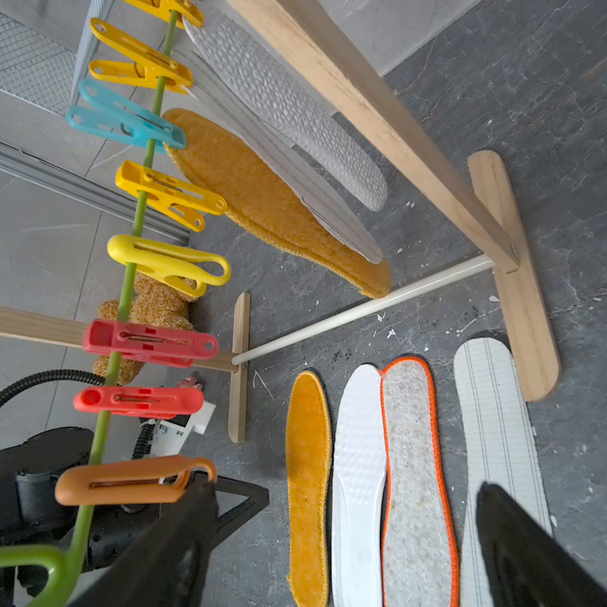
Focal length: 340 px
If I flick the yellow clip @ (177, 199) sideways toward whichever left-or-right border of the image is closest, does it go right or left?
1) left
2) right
1)
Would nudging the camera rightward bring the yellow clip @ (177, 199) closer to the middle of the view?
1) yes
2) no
2)
